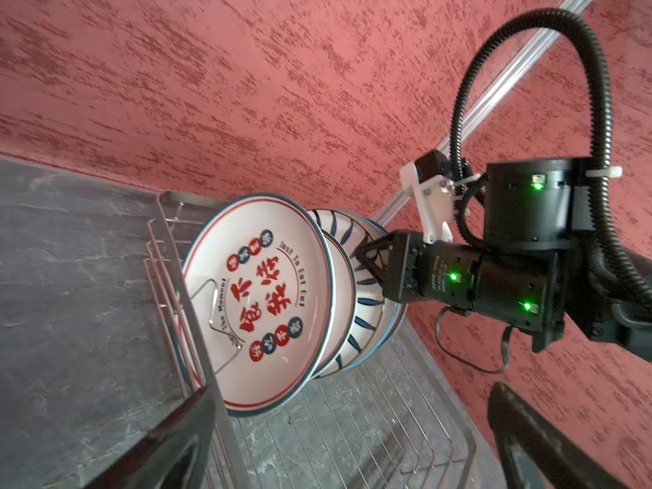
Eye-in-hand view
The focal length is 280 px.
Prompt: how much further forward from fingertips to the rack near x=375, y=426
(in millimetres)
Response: Along the tool axis, the rack near x=375, y=426 sits beyond the tool tip by 200 millimeters.

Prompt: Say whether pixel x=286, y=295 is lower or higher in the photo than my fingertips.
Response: In the photo, pixel x=286, y=295 appears higher than the fingertips.

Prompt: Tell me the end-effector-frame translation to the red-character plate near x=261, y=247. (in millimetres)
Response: Measured from the fingertips in the gripper's own frame, the red-character plate near x=261, y=247 lies 94 millimeters to the left, 49 millimeters down and 203 millimeters forward.

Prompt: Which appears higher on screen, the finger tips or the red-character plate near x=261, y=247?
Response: The red-character plate near x=261, y=247 is higher in the image.

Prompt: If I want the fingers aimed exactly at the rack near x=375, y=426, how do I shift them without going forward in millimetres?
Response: In its own frame, the gripper should go toward the rack near x=375, y=426 by 39 millimeters to the right and 342 millimeters down.

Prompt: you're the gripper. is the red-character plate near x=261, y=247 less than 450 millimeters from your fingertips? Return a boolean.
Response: true

